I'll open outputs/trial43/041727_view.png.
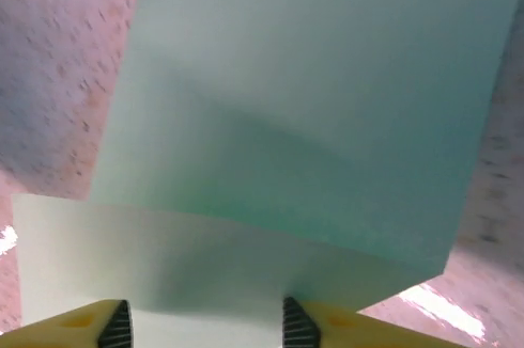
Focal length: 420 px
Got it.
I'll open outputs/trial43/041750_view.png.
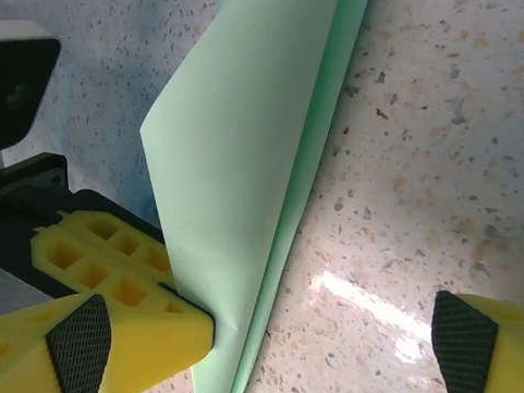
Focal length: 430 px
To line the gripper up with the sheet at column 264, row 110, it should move 2 mm left and 33 mm up.
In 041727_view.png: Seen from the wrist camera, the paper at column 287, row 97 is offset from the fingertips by 23 mm right.
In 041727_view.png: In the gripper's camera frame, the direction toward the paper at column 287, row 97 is up.
